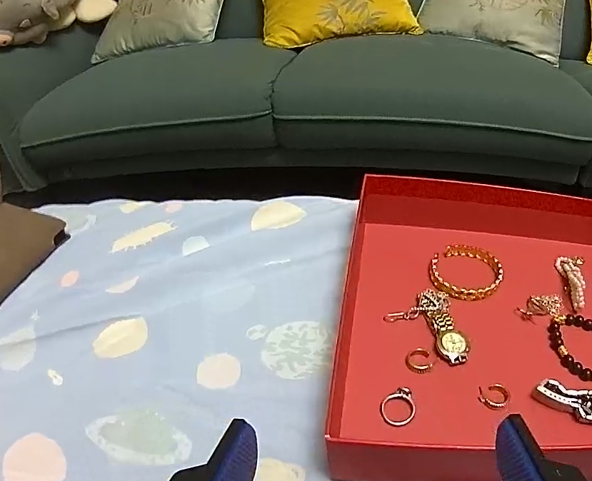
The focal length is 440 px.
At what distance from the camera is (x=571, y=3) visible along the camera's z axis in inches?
40.54

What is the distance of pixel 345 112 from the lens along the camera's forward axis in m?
0.848

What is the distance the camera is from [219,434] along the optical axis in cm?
23.2

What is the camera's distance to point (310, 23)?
41.87 inches

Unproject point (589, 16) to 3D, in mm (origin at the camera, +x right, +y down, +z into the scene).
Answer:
(844, -750, 1026)

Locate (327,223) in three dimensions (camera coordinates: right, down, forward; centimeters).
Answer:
(2.7, -1.5, 38.8)

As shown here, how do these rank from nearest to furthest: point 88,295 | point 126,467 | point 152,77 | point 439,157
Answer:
1. point 126,467
2. point 88,295
3. point 439,157
4. point 152,77

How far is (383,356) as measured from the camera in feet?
0.871

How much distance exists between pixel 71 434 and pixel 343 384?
0.581 ft

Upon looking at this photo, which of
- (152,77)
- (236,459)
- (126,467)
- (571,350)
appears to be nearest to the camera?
(236,459)

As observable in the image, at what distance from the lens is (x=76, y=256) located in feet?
1.274

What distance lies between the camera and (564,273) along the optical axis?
30.9 cm

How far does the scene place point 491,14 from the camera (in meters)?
1.011

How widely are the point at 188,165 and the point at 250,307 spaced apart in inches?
29.50

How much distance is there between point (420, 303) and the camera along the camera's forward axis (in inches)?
11.66

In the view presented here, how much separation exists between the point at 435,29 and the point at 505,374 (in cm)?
112.1

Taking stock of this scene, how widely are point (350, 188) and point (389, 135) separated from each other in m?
0.297

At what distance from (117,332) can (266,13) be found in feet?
3.538

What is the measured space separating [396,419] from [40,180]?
1200 millimetres

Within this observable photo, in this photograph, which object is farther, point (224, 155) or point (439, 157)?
point (224, 155)

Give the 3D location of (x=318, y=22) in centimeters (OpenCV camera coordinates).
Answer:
(3.4, -57.3, 106.1)

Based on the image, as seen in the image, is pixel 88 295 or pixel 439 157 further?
pixel 439 157

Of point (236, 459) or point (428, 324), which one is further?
point (428, 324)
